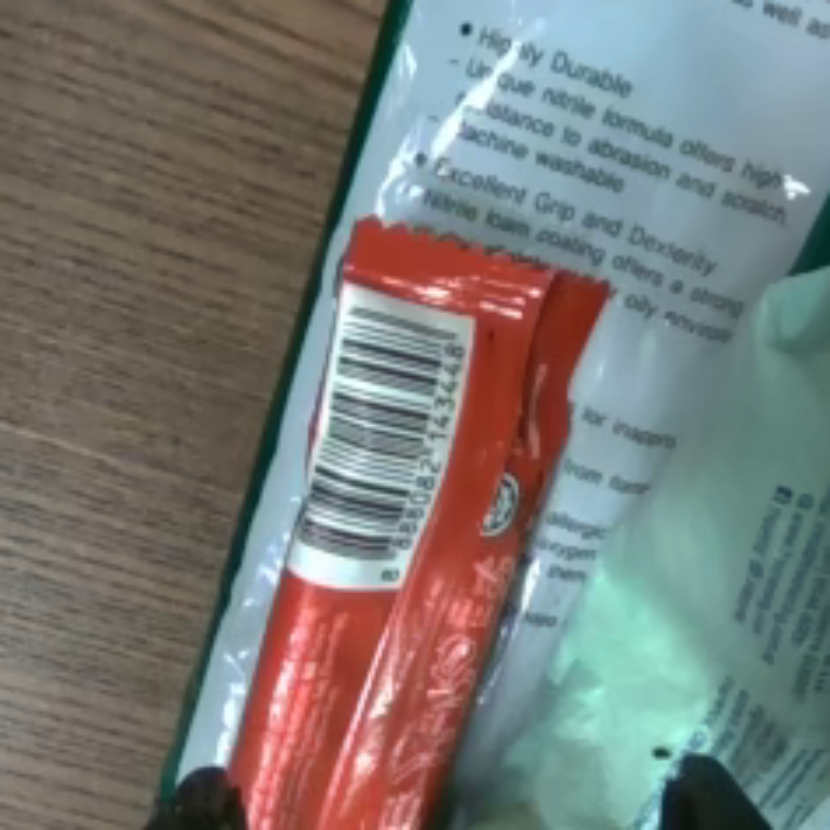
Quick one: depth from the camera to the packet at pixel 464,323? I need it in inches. 5.0 inches
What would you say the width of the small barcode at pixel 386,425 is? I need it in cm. 1.5 centimetres
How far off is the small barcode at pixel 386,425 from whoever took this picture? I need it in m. 0.128 metres
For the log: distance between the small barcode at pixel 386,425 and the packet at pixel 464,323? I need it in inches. 0.6 inches
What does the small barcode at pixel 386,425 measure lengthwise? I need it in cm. 3.3 centimetres
